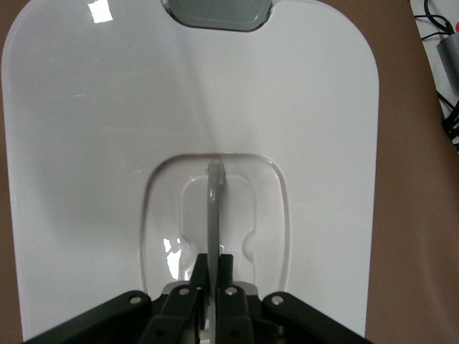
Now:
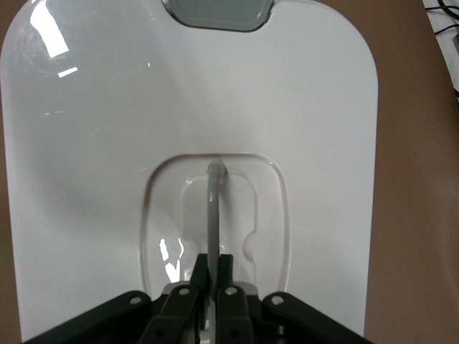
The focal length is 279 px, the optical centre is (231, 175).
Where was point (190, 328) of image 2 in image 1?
on the gripper
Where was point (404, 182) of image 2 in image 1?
[389, 173]
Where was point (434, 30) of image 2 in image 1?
[421, 36]
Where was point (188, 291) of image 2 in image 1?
on the gripper
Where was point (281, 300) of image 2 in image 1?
on the gripper
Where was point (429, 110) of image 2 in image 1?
[415, 107]
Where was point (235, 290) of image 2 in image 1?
on the gripper
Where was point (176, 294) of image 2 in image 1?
on the gripper
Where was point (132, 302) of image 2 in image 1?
on the gripper
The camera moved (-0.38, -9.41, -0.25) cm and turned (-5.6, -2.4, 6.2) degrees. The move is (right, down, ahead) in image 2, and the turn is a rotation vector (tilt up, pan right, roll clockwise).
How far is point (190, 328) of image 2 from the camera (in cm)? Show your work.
Same point in image 1: it moves with the camera, so can't triangulate
Depth ~ 10.2 cm
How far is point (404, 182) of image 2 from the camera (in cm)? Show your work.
Same point in image 1: (389, 173)
Lens distortion: small
Without the rotation = (389, 173) rotated by (5.6, 2.4, -6.2) degrees = (404, 127)
Parallax in y = 127 - 182 = -55 px
Pixels from centre = 127 - 175 = -48 px
Depth = (focal length * move down - pixels from centre * move ahead) / parallax = (279 * (-9.41) - (-48) * (-0.25)) / (-55) = (-2625.39 - 12) / (-55) = -2637.39 / (-55) = 48.0 cm
